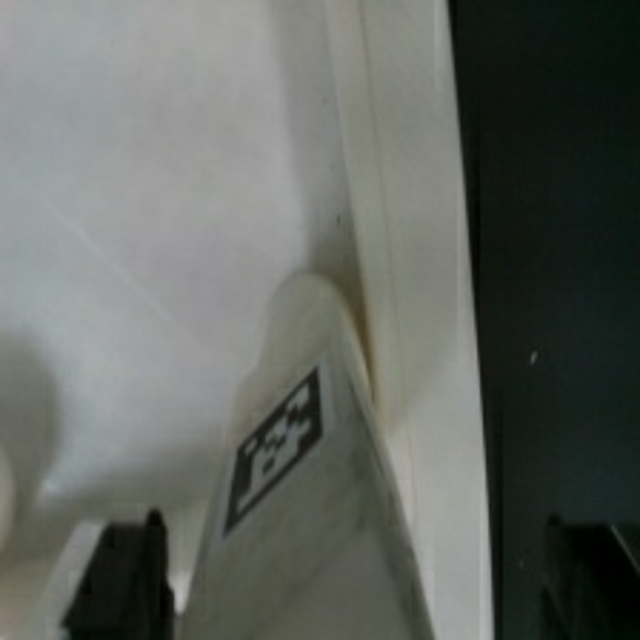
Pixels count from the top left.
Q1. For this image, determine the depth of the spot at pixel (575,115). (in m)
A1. Roughly 0.14 m.

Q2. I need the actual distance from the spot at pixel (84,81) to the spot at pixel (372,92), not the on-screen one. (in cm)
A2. About 8 cm, straight-line.

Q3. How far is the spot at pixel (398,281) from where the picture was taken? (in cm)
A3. 12 cm.

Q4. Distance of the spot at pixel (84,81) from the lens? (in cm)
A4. I'd say 13 cm.

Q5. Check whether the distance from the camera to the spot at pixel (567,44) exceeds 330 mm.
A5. No

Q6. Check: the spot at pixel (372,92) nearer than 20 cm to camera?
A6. Yes

